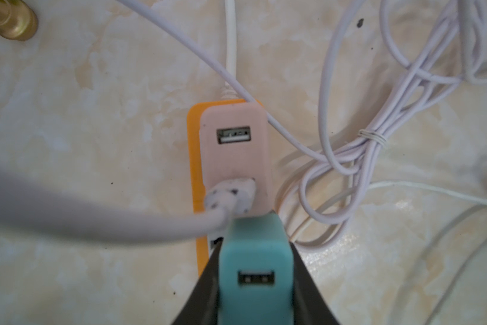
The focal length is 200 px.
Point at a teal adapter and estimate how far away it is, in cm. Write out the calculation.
Pixel: (256, 253)
Edges: (219, 270), (293, 270)
Size in the image = 293 - 219 = 74 px
Real size ~ 2.4 cm
Depth = focal length * real size / size in the image = 200 * 2.4 / 74 = 6.5 cm
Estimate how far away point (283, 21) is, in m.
0.147
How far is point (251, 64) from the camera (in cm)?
14.7
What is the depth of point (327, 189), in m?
0.146
